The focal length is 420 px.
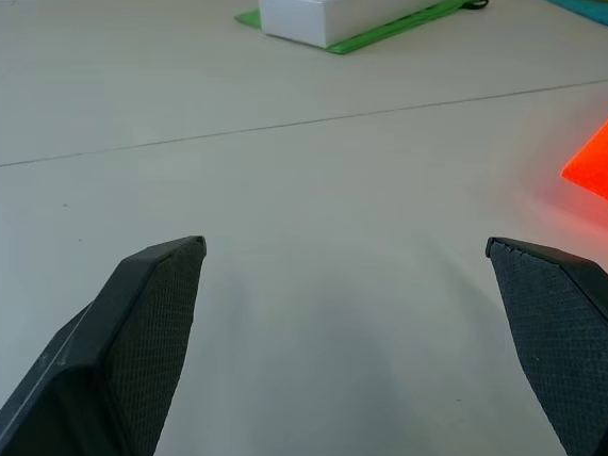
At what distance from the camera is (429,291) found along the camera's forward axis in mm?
146

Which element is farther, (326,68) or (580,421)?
(326,68)

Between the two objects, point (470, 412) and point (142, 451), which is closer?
point (142, 451)

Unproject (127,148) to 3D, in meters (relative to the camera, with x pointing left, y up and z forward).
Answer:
(0.098, 0.044, 0.234)

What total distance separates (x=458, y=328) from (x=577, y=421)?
65 mm

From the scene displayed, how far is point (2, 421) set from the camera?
0.05m

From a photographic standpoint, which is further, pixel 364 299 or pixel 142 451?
pixel 364 299

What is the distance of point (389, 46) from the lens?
13.13 inches

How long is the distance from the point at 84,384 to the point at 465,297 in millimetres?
120

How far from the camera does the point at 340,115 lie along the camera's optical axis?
0.25 metres

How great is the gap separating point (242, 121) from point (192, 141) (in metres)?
0.03

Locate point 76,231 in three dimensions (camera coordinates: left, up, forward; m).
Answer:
(0.099, -0.002, 0.184)

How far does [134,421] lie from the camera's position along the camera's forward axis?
0.07m

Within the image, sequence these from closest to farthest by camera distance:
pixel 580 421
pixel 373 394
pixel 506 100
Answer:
pixel 580 421, pixel 373 394, pixel 506 100

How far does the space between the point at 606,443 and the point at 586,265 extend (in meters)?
0.03

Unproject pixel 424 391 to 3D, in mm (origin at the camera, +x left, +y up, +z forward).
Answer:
(-34, -46, 118)

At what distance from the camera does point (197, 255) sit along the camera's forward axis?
10.0 centimetres

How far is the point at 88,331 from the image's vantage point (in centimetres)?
6.2

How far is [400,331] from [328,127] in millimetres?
138

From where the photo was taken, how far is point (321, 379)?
0.12m

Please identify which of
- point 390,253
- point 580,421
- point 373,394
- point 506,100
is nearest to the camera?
point 580,421

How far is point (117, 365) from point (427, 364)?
92 mm

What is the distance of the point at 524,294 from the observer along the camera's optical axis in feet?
0.28
